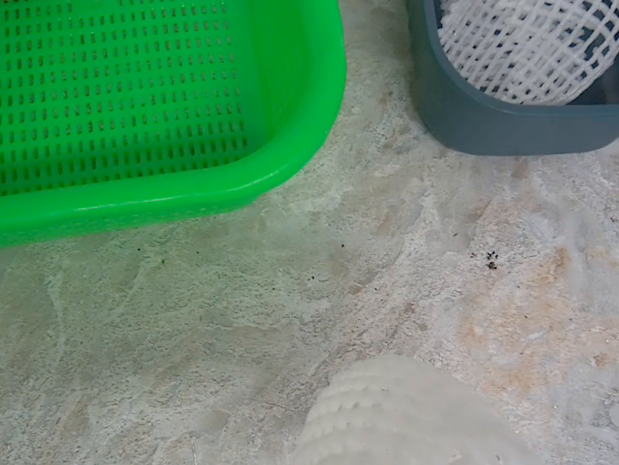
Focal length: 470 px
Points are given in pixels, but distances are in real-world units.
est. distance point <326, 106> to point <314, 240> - 0.10 m
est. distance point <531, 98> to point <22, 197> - 0.26 m
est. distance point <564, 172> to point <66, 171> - 0.31 m
